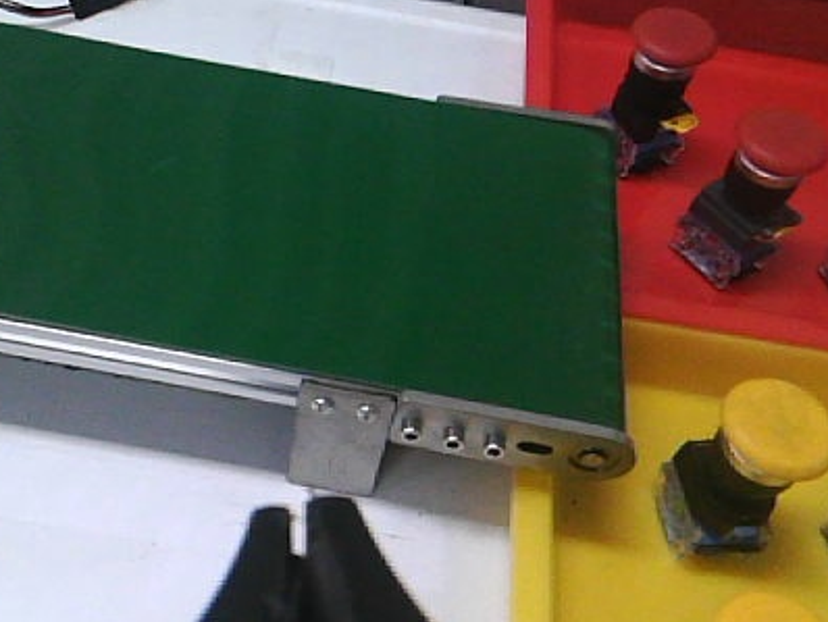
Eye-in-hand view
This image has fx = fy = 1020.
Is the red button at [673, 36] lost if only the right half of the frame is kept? no
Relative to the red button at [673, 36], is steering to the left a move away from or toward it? away from
